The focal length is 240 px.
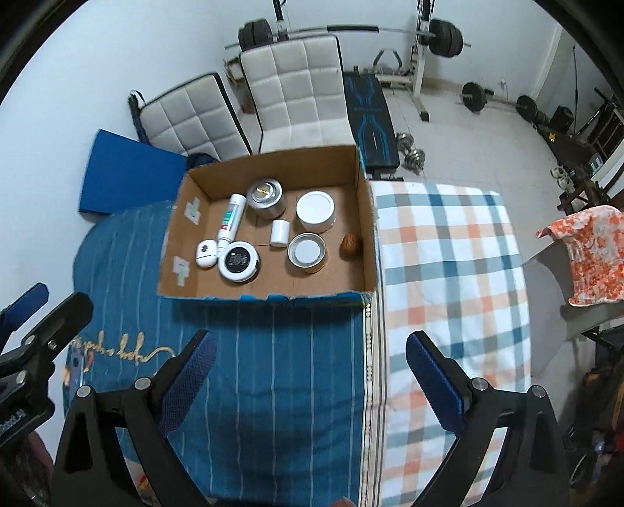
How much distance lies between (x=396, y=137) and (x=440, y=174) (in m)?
0.35

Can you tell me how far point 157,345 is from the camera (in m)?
0.41

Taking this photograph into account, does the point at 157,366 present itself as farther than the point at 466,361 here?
Yes

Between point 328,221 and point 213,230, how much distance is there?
24.2 cm

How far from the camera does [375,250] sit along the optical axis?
0.979 ft

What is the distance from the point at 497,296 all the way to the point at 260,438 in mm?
496

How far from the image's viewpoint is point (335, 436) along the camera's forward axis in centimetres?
32.2

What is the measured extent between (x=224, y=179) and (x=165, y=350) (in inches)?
14.39

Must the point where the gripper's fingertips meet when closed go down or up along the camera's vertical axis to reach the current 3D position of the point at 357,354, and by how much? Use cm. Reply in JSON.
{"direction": "down", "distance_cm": 10.7}

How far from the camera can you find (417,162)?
1197mm

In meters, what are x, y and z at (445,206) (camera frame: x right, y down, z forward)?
(0.268, -0.115, 0.415)

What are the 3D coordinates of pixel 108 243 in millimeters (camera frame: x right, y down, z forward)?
(-542, -59, 474)

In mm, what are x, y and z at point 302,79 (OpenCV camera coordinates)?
(-35, -742, 754)

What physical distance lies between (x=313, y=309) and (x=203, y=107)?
2.739 ft

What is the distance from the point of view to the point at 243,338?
1.294 ft

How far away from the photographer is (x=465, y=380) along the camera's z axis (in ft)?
0.22

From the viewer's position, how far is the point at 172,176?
2.564 feet

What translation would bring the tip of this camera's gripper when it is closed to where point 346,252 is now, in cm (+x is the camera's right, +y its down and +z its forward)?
(5.8, -5.8, 26.4)

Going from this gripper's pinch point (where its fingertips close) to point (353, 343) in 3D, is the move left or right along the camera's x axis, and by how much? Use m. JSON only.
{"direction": "right", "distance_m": 0.067}

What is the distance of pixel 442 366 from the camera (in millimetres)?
78

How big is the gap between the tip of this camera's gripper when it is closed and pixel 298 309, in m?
0.27

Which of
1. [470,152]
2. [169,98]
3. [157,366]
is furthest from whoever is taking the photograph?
[470,152]

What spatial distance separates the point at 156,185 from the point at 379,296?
32.84 inches

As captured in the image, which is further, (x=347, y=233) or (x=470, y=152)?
(x=470, y=152)

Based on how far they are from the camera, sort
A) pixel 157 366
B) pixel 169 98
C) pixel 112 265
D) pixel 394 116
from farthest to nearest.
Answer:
pixel 394 116 → pixel 169 98 → pixel 112 265 → pixel 157 366

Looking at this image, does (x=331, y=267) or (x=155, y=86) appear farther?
(x=155, y=86)

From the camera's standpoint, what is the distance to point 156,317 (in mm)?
426
